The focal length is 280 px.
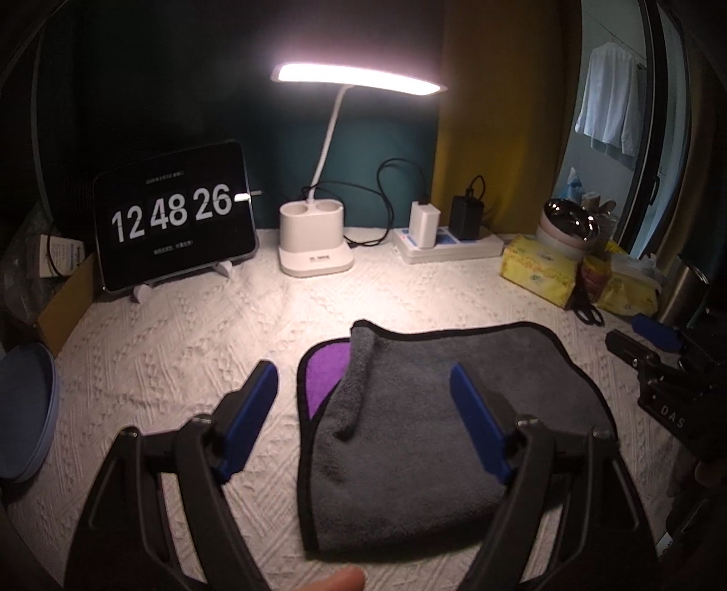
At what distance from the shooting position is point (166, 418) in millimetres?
184

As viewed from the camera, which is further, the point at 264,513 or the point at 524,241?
the point at 524,241

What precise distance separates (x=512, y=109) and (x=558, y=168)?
170 millimetres

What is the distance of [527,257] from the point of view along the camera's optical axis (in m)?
0.351

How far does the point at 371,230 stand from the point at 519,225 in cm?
29.3

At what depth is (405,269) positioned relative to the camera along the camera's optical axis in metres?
0.392

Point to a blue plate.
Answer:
(25, 418)

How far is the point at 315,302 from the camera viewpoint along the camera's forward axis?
32.5 centimetres

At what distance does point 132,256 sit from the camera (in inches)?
11.32

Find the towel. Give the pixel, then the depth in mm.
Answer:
[436,409], 214 mm

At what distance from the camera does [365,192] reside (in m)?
0.417

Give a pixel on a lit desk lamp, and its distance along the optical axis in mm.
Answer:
(316,246), 392 mm

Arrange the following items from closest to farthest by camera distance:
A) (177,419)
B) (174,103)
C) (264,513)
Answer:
1. (264,513)
2. (177,419)
3. (174,103)

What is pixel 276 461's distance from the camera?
17.7cm

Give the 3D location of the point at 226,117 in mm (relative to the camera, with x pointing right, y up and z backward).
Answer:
(-200, 263, -317)

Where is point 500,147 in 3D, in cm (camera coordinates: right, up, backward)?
(23.4, 24.7, -38.1)

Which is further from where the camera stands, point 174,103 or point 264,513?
point 174,103

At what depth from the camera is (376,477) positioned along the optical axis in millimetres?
166

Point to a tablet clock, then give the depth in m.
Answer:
[175, 227], 0.316 m

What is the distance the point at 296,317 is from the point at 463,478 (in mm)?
233

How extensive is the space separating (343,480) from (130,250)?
382 millimetres
